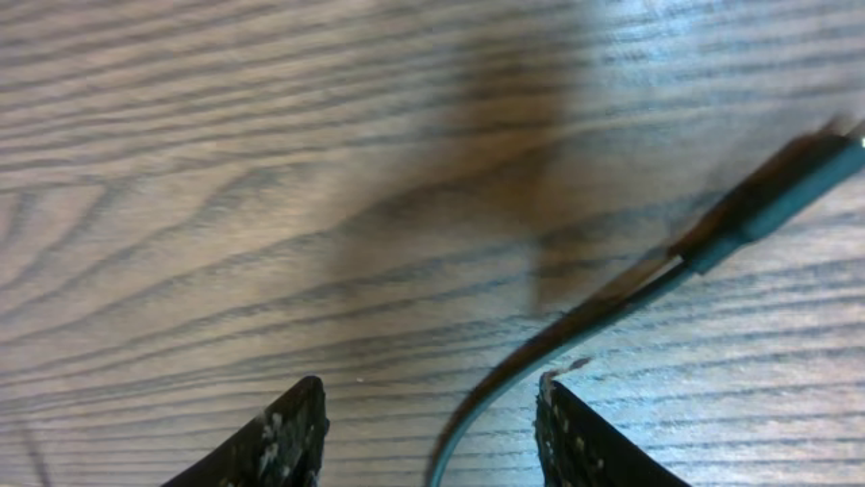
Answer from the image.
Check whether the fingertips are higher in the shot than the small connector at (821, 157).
no
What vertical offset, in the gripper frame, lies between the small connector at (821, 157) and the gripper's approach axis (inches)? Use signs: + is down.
-2.0
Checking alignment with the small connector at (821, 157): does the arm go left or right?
right
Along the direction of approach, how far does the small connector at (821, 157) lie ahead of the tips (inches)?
0.6
